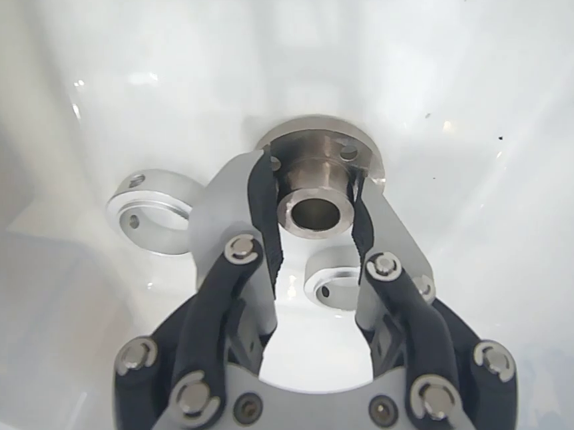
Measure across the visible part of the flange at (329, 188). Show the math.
True span ~ 5.0 cm
Edges: (308, 116), (342, 231)
Apparent span = sqrt((342 - 308)**2 + (231 - 116)**2) = 120 px
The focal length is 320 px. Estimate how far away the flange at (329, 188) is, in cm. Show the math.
Distance from the camera = focal length * true span / apparent span = 320 * 5.0 / 120 = 13.3 cm
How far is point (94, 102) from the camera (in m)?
0.12
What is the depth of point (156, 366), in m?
0.07
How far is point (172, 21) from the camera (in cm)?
9.9
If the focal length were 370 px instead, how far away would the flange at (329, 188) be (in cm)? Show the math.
Distance from the camera = focal length * true span / apparent span = 370 * 5.0 / 120 = 15.4 cm
